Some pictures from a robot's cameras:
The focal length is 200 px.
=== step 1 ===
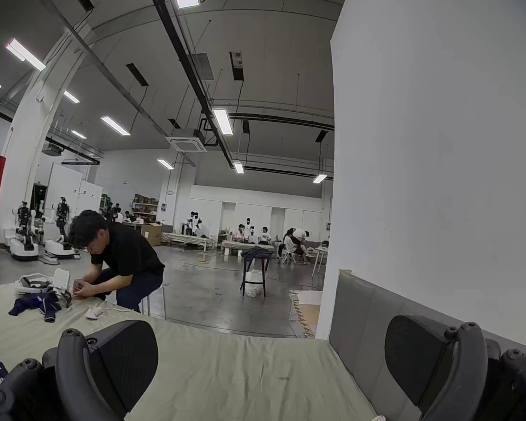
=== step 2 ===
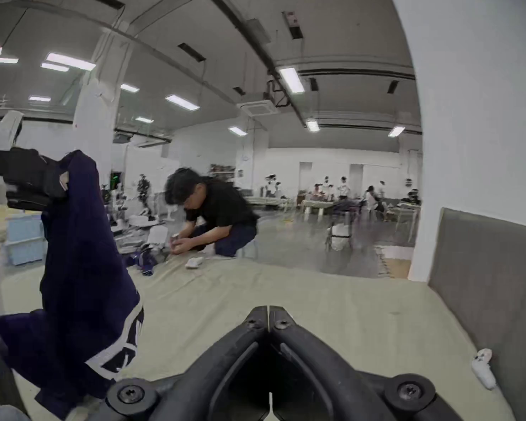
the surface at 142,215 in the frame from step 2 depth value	12.4 ft.
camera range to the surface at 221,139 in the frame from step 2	29.5 ft.
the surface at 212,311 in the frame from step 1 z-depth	7.3 ft.
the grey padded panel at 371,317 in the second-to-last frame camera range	1.8 ft.
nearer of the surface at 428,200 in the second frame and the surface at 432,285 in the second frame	The surface at 432,285 in the second frame.
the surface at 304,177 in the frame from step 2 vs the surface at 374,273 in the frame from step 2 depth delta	19.7 ft.
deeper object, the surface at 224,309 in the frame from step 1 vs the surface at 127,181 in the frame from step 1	The surface at 127,181 in the frame from step 1.
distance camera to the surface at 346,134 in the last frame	24.9 ft.
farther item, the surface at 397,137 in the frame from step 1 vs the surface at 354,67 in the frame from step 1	The surface at 354,67 in the frame from step 1.
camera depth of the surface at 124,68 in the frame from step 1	13.9 ft.
